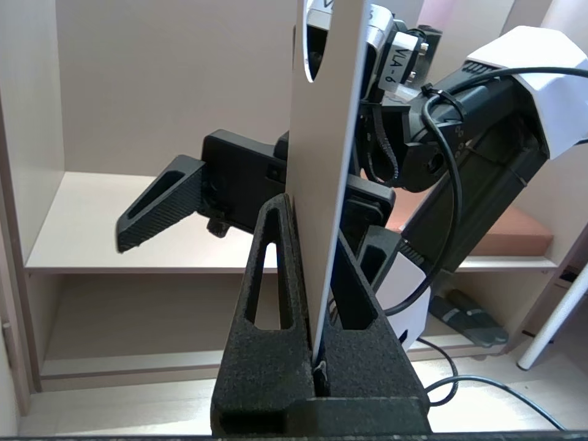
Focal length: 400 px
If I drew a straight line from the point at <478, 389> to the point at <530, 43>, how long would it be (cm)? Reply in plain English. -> About 115.9 cm, straight-line.
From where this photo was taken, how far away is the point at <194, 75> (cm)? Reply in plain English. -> Depth: 110.7 cm.
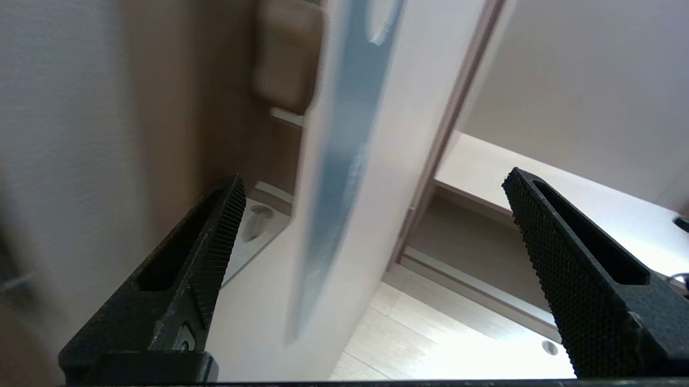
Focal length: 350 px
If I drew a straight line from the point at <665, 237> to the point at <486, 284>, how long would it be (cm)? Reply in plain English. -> About 55.5 cm, straight-line.
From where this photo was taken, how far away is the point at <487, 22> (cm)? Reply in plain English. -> Depth: 84.6 cm.
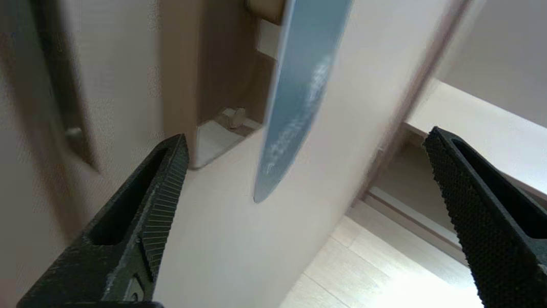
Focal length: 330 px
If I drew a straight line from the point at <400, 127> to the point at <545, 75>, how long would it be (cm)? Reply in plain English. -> About 58.1 cm, straight-line.
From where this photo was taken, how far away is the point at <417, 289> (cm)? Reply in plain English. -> Depth: 107.2 cm.
